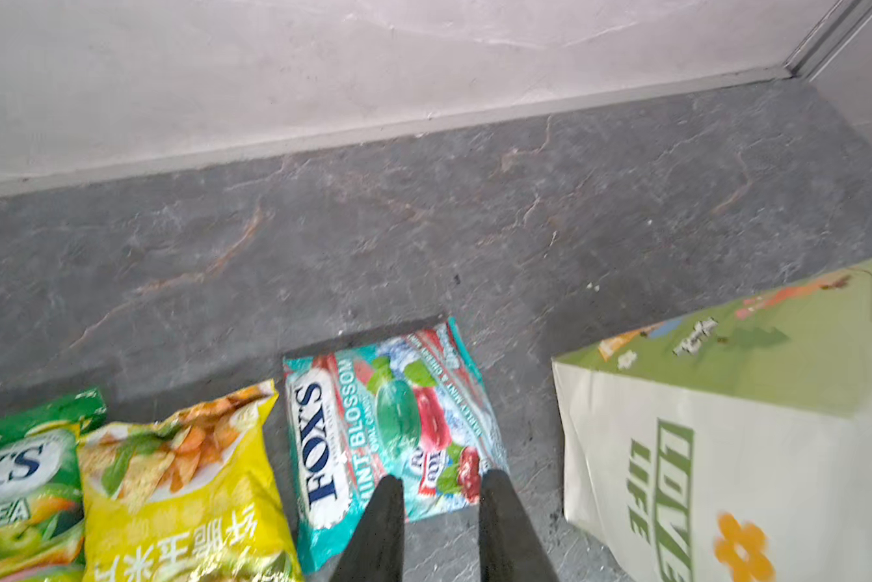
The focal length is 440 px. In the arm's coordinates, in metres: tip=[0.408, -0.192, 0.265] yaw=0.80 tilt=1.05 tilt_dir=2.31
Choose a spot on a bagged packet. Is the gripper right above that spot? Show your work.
Bagged packet: at (193, 581)
Where the gripper would land: (403, 541)
Gap right in the picture ≈ -0.118 m
Gap up in the picture ≈ -0.018 m
Picture right, in the arm's axes = (cos(yaw), sin(yaw)) = (cos(0.80), sin(0.80)) = (0.697, 0.717)
Picture up, in the arm's axes = (-sin(yaw), cos(yaw)) = (-0.717, 0.697)
Move = gap right * picture right + gap up * picture up = -0.118 * (0.697, 0.717) + (-0.018) * (-0.717, 0.697) = (-0.069, -0.097) m
New position = tip + move = (0.408, -0.192) + (-0.069, -0.097) = (0.339, -0.289) m
Distance to move = sqrt((-0.069)^2 + (-0.097)^2) = 0.119 m
Lined up (within 0.02 m)? 0.119 >= 0.02, so no
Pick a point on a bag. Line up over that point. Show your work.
Bag: at (388, 402)
Where the gripper would land: (403, 541)
Gap right in the picture ≈ -0.015 m
Gap up in the picture ≈ 0.079 m
Picture right, in the arm's axes = (cos(yaw), sin(yaw)) = (cos(0.80), sin(0.80)) = (0.697, 0.717)
Picture up, in the arm's axes = (-sin(yaw), cos(yaw)) = (-0.717, 0.697)
Move = gap right * picture right + gap up * picture up = -0.015 * (0.697, 0.717) + 0.079 * (-0.717, 0.697) = (-0.067, 0.044) m
New position = tip + move = (0.408, -0.192) + (-0.067, 0.044) = (0.341, -0.148) m
Distance to move = sqrt((-0.067)^2 + 0.044^2) = 0.080 m
Lined up before the move (within 0.02 m)? 0.080 >= 0.02, so no
